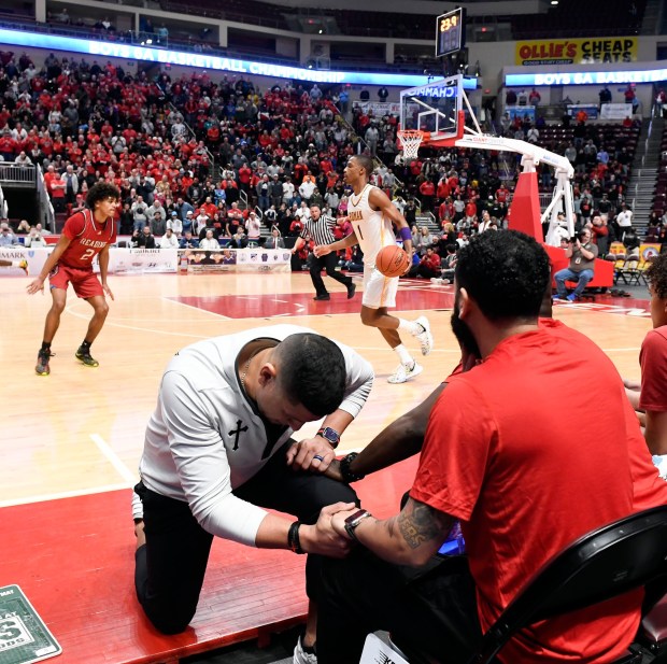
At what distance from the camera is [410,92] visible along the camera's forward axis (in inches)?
672

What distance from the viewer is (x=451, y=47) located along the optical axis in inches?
883

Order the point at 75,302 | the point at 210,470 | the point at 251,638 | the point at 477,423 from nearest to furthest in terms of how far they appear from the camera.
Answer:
1. the point at 477,423
2. the point at 210,470
3. the point at 251,638
4. the point at 75,302

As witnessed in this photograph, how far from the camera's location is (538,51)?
35.6 m

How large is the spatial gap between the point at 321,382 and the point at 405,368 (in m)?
4.61

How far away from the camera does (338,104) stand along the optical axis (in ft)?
112

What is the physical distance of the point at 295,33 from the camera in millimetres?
36469

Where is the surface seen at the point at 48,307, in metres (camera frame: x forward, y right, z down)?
(10.76, -4.15, -0.36)

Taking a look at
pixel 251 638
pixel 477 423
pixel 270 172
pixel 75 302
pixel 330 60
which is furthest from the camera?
pixel 330 60

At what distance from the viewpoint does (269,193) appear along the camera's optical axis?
2298cm

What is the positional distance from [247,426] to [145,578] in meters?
0.75

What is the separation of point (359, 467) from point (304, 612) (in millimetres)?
604

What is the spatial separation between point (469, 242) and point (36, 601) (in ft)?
6.66

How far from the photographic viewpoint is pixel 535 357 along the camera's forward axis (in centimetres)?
164

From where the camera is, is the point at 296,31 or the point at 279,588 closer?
the point at 279,588

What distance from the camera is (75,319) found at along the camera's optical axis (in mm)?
9938

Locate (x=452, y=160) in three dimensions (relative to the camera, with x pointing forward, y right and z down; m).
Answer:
(28.55, 4.60, -6.61)

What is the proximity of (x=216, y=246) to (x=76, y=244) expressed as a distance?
38.6 ft

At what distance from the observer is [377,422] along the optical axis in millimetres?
5270

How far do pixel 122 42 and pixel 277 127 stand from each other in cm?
725

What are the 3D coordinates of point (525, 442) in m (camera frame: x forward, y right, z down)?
(1.54, 0.40, 0.23)

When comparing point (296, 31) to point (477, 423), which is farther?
point (296, 31)

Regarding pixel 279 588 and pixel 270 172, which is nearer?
pixel 279 588
